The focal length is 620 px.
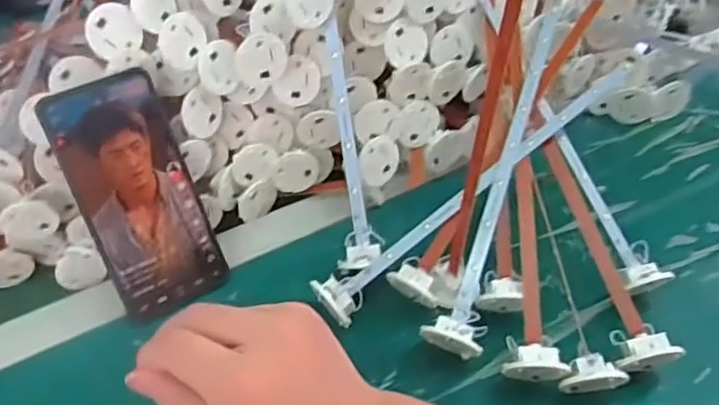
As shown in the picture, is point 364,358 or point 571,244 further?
point 571,244

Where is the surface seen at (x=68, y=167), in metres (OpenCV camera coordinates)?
(-0.192, -0.023, 0.394)

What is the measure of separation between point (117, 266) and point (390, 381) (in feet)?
0.653

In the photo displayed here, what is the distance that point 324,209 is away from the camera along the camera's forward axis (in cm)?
51.1

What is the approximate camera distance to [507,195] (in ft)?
1.460

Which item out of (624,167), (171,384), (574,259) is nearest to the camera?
(171,384)

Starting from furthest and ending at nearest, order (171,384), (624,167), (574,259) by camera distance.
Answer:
(624,167)
(574,259)
(171,384)

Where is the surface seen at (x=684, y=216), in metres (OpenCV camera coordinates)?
(0.258, 0.012, 0.519)

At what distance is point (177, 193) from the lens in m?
0.429

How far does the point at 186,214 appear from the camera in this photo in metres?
0.434

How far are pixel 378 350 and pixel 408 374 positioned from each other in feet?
0.081

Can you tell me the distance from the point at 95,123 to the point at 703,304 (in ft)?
1.433

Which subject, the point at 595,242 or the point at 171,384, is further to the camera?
the point at 595,242

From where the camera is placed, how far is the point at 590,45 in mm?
627

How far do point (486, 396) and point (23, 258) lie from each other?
1.141 ft

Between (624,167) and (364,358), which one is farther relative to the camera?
(624,167)

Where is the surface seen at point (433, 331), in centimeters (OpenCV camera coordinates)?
(4.5, 8.1, 39.4)

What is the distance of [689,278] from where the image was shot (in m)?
0.463

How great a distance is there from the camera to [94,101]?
1.314ft

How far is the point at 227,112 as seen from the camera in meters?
0.491

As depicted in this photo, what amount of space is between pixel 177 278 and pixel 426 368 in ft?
0.598

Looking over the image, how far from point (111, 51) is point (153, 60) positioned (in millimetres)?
28

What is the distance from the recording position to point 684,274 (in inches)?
18.38
